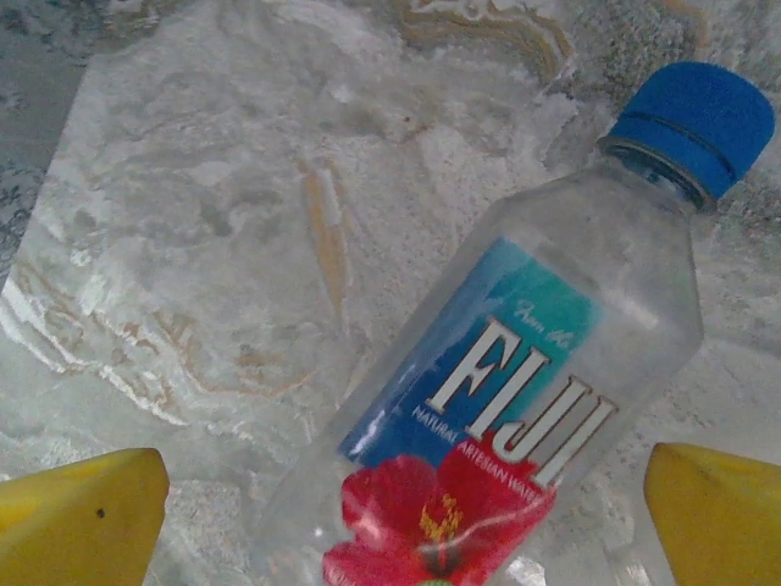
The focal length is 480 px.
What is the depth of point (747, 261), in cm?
13.7
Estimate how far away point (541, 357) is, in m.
0.098
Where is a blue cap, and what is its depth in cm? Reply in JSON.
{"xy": [696, 115], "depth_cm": 10.0}
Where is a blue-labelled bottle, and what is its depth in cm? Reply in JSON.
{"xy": [563, 308], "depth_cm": 9.6}
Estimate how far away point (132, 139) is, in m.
0.177
